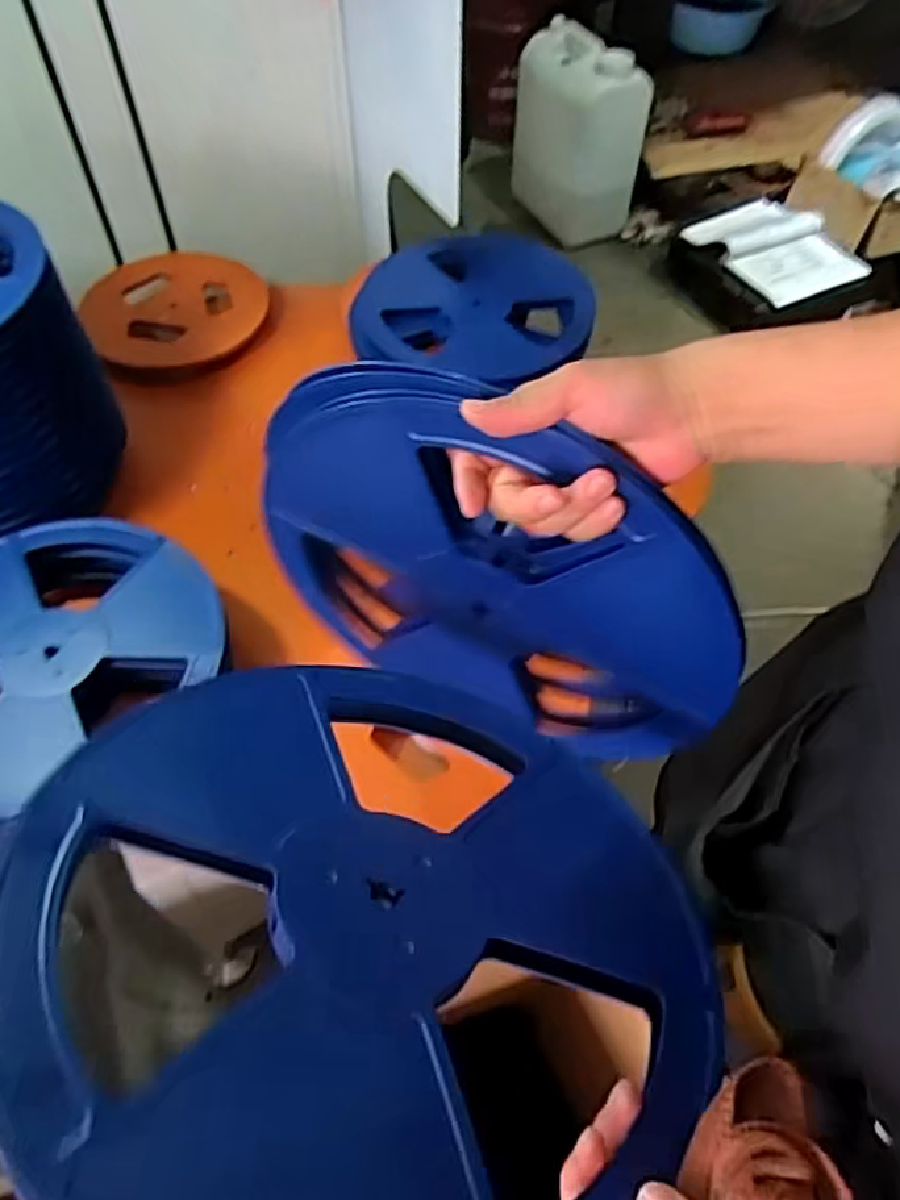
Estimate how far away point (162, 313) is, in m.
1.149
